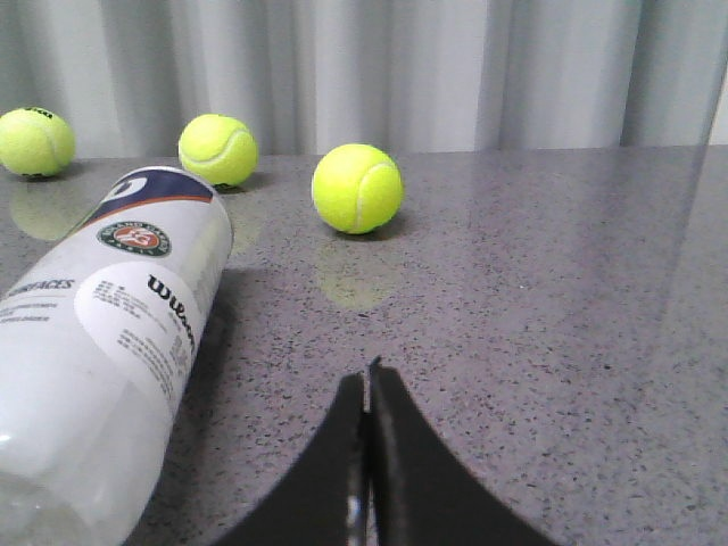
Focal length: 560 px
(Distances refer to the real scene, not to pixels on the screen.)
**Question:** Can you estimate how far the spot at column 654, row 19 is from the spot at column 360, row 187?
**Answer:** 45.2 centimeters

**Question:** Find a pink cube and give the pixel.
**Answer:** There isn't a pink cube in this view.

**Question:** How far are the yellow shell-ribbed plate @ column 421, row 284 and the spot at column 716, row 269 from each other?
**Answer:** I don't see any yellow shell-ribbed plate in this image.

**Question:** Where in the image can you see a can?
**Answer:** column 108, row 330

